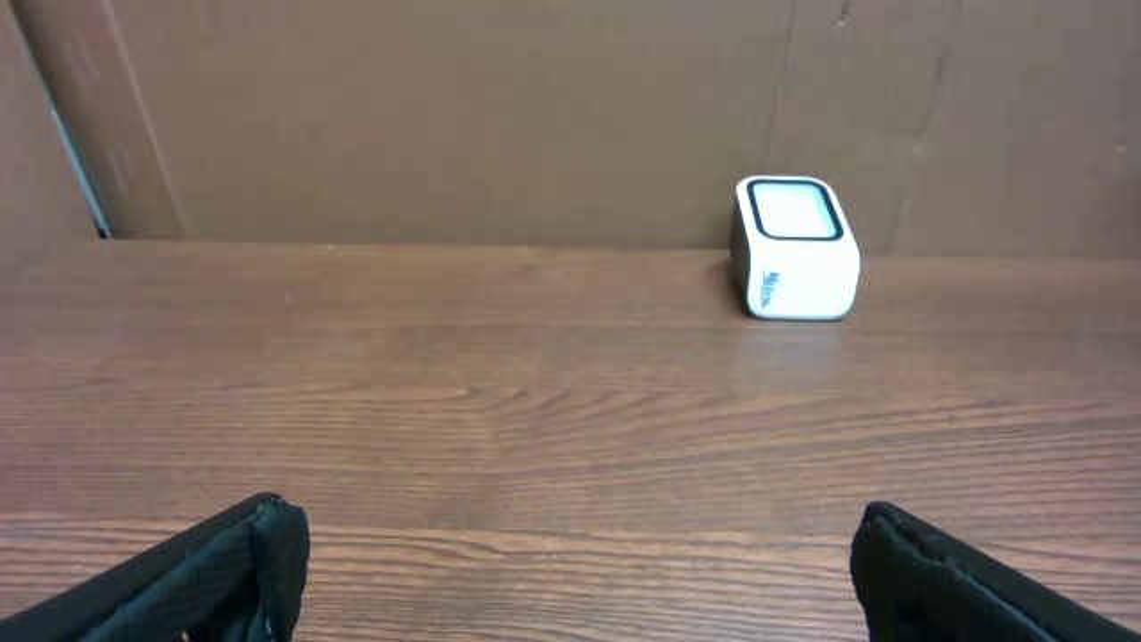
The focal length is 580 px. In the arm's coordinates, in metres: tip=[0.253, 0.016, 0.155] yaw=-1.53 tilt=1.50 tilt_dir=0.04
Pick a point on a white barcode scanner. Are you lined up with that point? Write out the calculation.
White barcode scanner: pixel (794, 250)
Spot straight below the gripper: below the picture
Gap right in the picture ~ 0.184 m
Gap up in the picture ~ 0.373 m
Picture right, in the arm's axes = (cos(yaw), sin(yaw)) = (cos(-1.53), sin(-1.53)) = (0.041, -0.999)
Picture up, in the arm's axes = (-sin(yaw), cos(yaw)) = (0.999, 0.041)
Move = gap right * picture right + gap up * picture up = 0.184 * (0.041, -0.999) + 0.373 * (0.999, 0.041) = (0.380, -0.169) m
Target = tip + move = (0.253, 0.016) + (0.380, -0.169) = (0.633, -0.153) m
Length of the move = sqrt(0.380**2 + (-0.169)**2) = 0.416 m
Lined up (within 0.02 m)? 0.416 >= 0.02, so no
